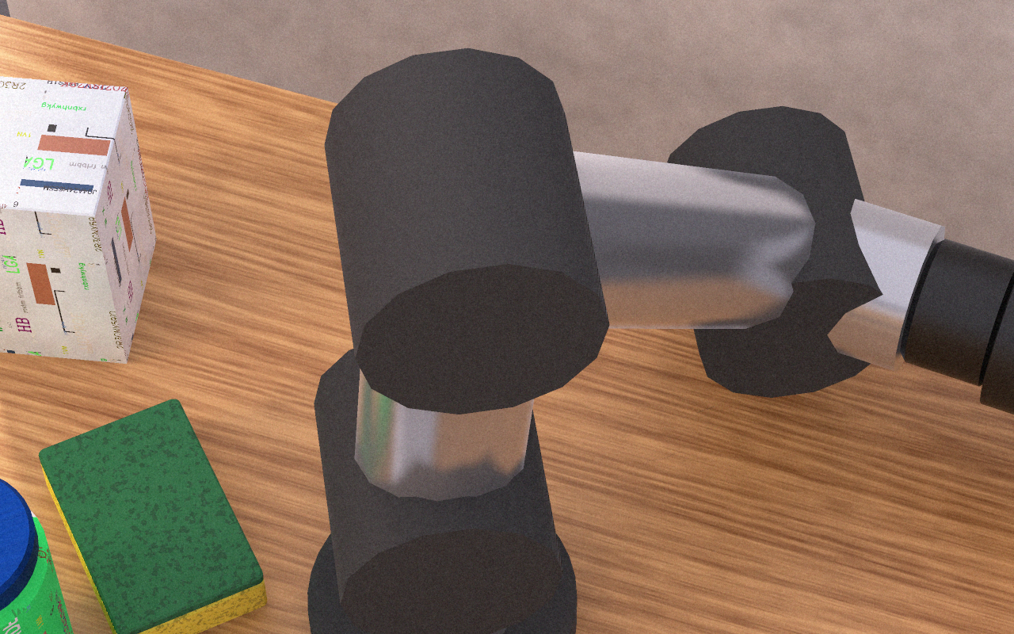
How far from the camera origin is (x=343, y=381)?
1.160 meters

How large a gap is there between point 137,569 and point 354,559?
17.4cm

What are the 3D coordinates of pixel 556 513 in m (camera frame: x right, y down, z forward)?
(0.023, 0.093, 1.302)

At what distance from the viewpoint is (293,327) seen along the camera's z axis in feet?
4.481

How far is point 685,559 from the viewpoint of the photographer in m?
1.287

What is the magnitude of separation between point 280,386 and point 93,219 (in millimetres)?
141

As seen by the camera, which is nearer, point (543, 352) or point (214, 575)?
point (543, 352)

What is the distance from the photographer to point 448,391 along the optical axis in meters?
1.018

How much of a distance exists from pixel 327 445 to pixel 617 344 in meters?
0.240

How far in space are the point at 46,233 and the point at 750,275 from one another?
1.088 ft

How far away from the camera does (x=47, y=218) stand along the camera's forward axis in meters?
1.261

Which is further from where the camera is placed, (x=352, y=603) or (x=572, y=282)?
(x=352, y=603)

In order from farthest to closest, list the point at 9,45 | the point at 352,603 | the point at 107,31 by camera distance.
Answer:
the point at 107,31, the point at 9,45, the point at 352,603

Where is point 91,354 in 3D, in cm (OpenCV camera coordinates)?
(-20.4, 1.8, 135.0)

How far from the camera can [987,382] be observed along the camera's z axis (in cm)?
123.3

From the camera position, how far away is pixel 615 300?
42.53 inches

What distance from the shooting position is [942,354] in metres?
1.244
